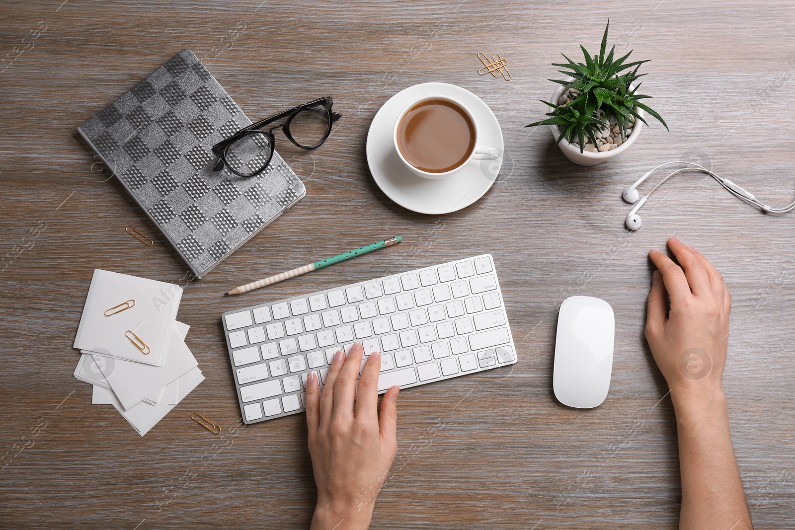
[request] How long would the striped pencil at pixel x=316, y=265 be if I held it up to a ruler, in cm?
[reply] 18.6
[request] How far should the jaws open to grab the striped pencil at pixel x=316, y=265, in cm?
[reply] 0.7
[request] Looking at the picture, what's the actual width of the checkered pattern notebook at pixel x=185, y=160, in cm?
[reply] 13.9
